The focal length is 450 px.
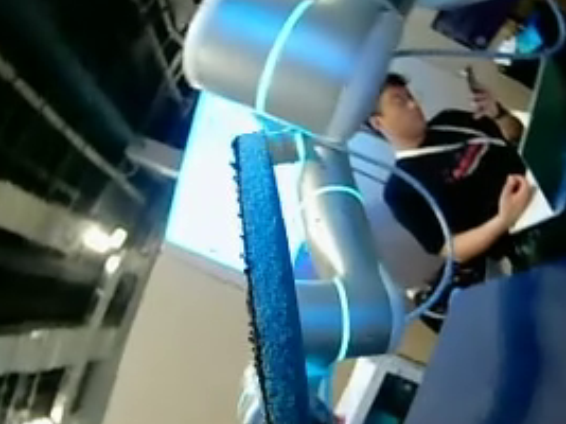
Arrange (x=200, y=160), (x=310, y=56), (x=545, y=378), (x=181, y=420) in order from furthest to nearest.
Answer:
(x=181, y=420), (x=200, y=160), (x=545, y=378), (x=310, y=56)

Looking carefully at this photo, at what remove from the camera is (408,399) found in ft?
5.51

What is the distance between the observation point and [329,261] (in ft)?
1.93

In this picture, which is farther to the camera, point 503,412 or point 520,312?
point 520,312

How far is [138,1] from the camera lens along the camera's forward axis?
241.90 inches

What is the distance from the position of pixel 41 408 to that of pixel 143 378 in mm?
6645

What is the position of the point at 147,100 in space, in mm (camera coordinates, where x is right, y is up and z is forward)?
(-2391, 1997, 7537)

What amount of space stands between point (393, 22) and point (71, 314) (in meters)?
8.31

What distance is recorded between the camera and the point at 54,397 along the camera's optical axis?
7.29m

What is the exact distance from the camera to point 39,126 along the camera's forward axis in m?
5.46

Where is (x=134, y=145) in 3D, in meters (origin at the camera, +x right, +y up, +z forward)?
(-2.635, 1.224, 7.653)

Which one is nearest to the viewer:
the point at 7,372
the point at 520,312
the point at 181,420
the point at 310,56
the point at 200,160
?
the point at 310,56

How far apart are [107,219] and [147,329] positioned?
5748mm

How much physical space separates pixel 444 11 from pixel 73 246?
6.68m

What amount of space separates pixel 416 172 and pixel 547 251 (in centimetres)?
52.8

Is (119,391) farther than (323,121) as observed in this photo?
Yes

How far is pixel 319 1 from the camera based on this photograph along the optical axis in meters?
0.38

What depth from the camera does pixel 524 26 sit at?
6.606 feet

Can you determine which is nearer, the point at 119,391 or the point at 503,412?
the point at 503,412

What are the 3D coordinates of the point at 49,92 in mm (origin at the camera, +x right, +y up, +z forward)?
(-3180, 1705, 5416)

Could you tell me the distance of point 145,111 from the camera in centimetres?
764.1

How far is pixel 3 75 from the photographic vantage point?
455.0cm

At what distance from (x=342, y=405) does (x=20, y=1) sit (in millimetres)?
5352
